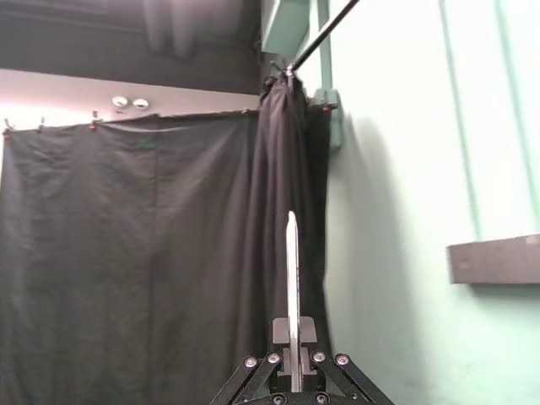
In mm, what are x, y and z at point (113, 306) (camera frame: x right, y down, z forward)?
(-597, 370, 1234)

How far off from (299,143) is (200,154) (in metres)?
0.441

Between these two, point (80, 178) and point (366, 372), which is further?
point (80, 178)

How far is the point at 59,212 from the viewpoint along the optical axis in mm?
1346

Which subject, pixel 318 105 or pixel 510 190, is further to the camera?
pixel 318 105

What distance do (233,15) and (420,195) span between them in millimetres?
2183

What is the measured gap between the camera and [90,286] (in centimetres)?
125.8

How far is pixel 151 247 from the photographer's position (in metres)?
1.273

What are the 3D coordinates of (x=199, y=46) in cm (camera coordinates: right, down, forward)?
(-57.9, -126.4, 259.1)

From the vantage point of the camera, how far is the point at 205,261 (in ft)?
4.102

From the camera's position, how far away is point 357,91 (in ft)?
4.246

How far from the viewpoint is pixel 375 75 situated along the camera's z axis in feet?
3.842

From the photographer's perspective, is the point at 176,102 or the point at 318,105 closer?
the point at 318,105

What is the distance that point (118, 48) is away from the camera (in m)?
2.551

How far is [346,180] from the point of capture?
1.342 meters

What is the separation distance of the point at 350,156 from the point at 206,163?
0.577 m

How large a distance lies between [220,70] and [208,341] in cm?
207.8

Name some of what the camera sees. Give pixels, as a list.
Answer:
- thermometer (291, 270)
